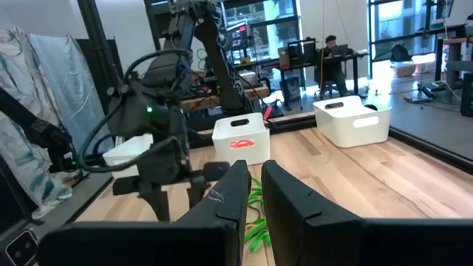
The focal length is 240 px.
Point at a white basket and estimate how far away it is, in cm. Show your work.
Position in the image: (240, 140)
Edges: (214, 145), (269, 136)
Size in pixels = sqrt((269 - 214)**2 + (145 - 136)**2) = 56 px
Actual size ~ 12.8 cm
Depth = focal length * actual size / size in pixels = 240 * 12.8 / 56 = 54.9 cm
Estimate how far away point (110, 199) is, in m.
0.54
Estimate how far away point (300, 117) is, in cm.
83.2
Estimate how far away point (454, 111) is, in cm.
268.2
